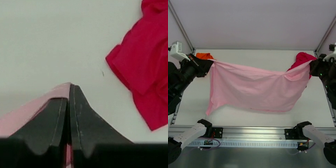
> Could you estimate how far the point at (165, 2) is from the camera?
60.8 cm
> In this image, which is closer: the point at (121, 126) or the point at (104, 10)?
The point at (121, 126)
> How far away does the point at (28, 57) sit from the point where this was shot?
66.4 cm
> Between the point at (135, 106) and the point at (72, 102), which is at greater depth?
The point at (135, 106)
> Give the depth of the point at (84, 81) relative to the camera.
62.0 cm
